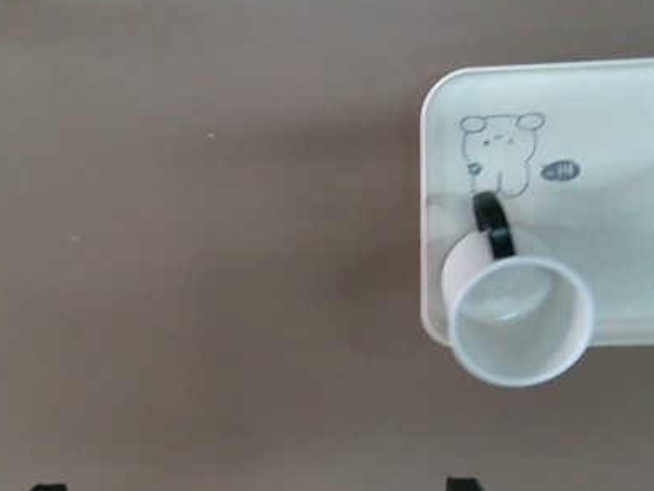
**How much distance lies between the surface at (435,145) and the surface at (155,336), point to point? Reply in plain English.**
The actual distance between the surface at (435,145) and the surface at (155,336) is close to 0.278 m.

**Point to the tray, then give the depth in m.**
(626,167), 0.473 m

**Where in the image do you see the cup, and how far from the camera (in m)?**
(519,322), 0.514 m

